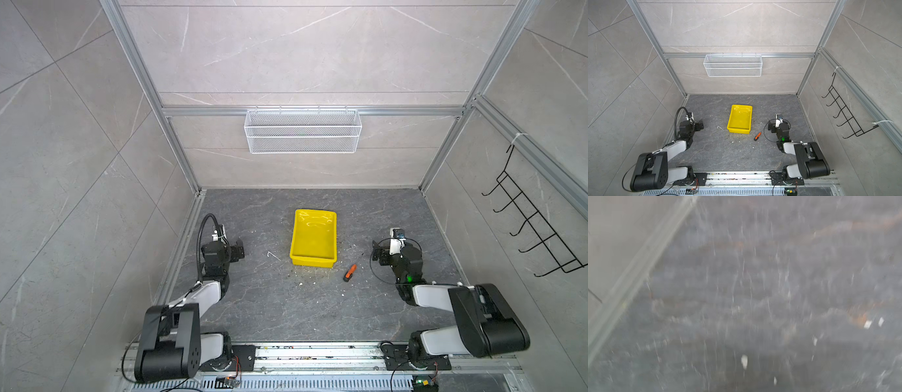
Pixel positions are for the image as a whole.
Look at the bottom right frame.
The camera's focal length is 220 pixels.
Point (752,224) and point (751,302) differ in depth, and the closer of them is point (751,302).
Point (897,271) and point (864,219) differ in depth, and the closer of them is point (897,271).
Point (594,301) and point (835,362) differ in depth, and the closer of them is point (835,362).
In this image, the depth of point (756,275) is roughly 27.5 cm.
